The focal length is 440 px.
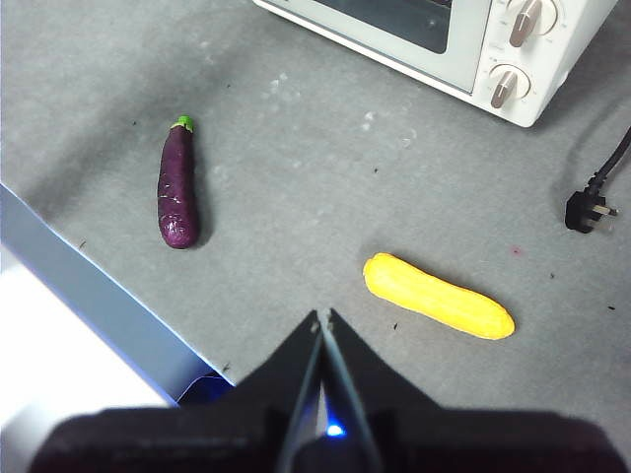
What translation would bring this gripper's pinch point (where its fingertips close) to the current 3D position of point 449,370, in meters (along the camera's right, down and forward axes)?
(0.109, 0.092, 0.254)

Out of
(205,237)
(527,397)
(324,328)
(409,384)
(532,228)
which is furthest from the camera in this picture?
(205,237)

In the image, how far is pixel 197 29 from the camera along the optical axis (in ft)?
1.916

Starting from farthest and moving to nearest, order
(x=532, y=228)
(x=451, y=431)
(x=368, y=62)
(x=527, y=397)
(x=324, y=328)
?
(x=368, y=62) > (x=532, y=228) > (x=527, y=397) > (x=324, y=328) > (x=451, y=431)

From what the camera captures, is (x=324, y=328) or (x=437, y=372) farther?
(x=437, y=372)

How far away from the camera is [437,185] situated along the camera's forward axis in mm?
452

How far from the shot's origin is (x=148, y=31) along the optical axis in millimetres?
596

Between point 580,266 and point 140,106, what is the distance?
51.4 cm

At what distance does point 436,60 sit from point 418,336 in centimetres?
26.4

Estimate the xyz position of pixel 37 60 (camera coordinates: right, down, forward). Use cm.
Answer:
(-38.9, -23.8, 60.7)

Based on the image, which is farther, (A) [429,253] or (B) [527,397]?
(A) [429,253]

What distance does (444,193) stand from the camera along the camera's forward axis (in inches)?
17.64

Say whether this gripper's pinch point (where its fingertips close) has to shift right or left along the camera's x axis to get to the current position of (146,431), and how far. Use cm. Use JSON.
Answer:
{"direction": "left", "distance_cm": 2.1}

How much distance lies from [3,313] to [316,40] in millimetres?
468

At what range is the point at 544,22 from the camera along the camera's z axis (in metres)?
0.322

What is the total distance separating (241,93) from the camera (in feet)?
1.754

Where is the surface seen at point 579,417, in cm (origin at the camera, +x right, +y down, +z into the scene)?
(20.6, 14.7, 36.0)

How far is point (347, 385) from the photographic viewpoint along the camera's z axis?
8.8cm

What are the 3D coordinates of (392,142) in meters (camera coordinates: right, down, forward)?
(0.075, -0.100, 0.479)

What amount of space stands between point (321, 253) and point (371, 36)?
0.233 meters

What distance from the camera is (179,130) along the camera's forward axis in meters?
0.498

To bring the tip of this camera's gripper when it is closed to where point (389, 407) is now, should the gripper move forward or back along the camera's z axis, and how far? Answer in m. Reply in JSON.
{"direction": "back", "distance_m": 0.055}

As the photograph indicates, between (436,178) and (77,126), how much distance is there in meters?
0.437

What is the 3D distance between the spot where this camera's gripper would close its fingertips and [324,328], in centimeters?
1.9

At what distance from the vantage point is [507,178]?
0.444 m

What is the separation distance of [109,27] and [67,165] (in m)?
0.216
